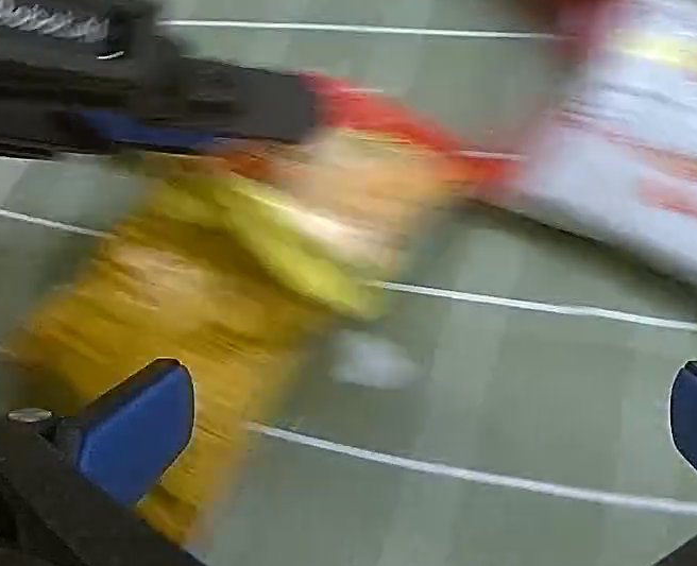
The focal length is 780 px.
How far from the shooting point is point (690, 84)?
19.5 centimetres

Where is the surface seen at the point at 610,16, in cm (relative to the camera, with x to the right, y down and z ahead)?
(8.0, -8.1, 22.5)

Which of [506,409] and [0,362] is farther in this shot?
[0,362]

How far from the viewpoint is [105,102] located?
15.3 centimetres

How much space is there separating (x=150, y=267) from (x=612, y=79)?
0.134 metres

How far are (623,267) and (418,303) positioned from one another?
5.6 centimetres

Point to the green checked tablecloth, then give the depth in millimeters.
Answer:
(525,390), 194 millimeters

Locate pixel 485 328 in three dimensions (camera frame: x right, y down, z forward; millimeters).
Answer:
(35, 12, 205)

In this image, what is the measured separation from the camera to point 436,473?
0.621 ft

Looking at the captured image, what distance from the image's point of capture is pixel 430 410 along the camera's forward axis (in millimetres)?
197

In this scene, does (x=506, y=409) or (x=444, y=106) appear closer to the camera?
(x=506, y=409)

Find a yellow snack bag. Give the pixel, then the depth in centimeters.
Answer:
[185,315], 19.9 centimeters

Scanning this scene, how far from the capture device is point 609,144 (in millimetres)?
199

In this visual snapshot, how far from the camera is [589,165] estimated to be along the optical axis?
20.0 centimetres

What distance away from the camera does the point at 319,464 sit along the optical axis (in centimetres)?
19.8

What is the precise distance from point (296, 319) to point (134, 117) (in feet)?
0.225

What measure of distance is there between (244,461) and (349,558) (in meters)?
0.038

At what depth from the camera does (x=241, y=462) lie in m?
0.203

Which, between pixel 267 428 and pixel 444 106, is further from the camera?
pixel 444 106
